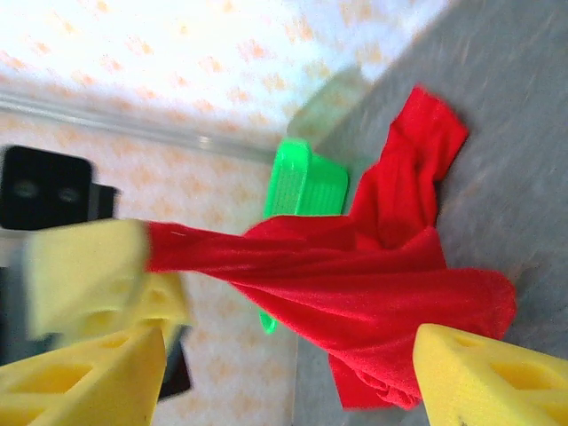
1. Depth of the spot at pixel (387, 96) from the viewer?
56.2 centimetres
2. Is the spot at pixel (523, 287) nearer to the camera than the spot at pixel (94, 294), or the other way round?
The spot at pixel (94, 294)
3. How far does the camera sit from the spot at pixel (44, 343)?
10.6 centimetres
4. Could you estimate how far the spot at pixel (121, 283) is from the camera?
10.3 centimetres
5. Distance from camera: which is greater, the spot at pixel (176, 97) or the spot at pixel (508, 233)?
The spot at pixel (176, 97)
